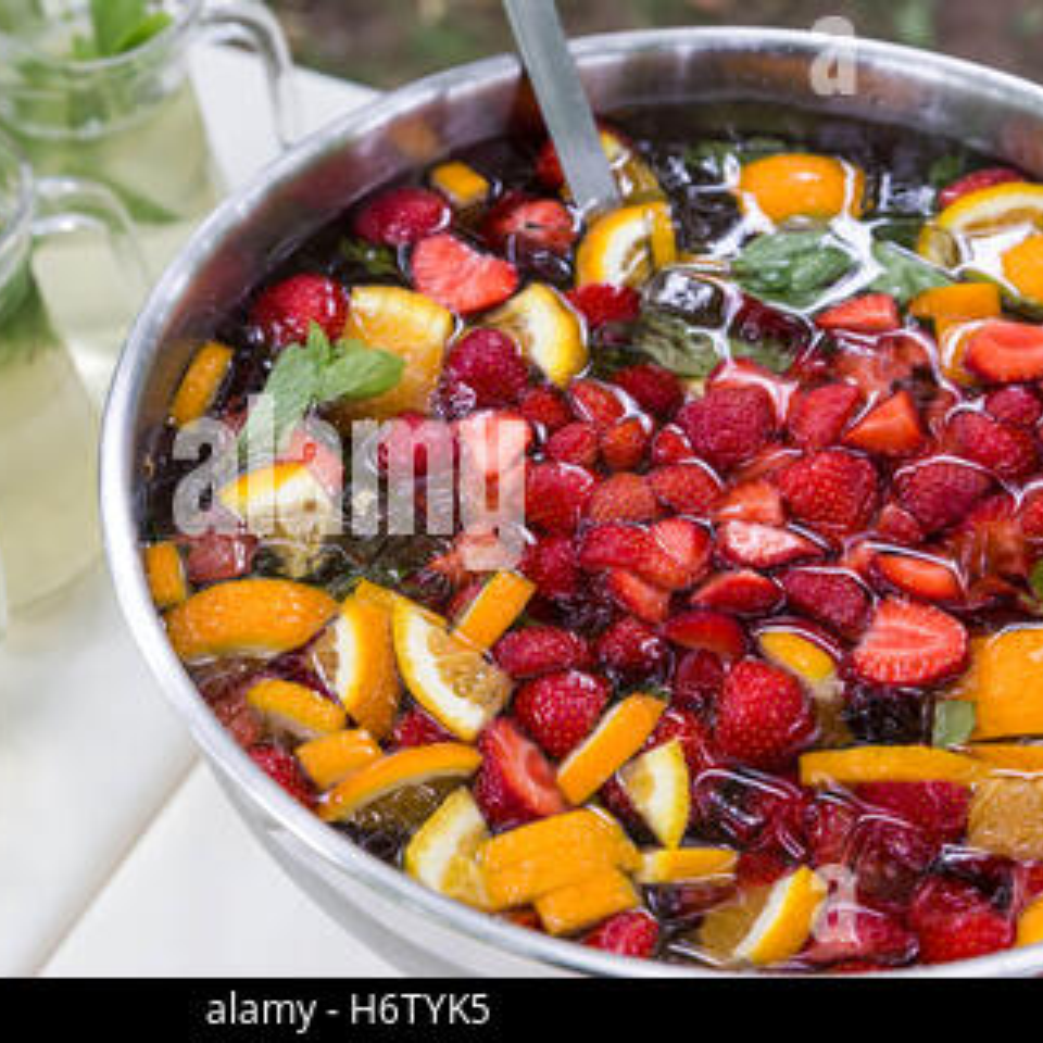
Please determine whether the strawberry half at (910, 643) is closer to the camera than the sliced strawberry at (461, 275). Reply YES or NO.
YES.

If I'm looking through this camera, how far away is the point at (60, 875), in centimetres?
The point at (60, 875) sits about 90.7 cm away.

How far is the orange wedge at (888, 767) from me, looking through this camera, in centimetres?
Close to 76.0 cm.

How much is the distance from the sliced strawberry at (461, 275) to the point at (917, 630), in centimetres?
About 22.8 cm, straight-line.

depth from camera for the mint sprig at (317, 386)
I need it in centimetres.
It's roughly 86.0 cm from the lens.

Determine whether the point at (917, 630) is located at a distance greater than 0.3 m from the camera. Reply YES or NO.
YES.

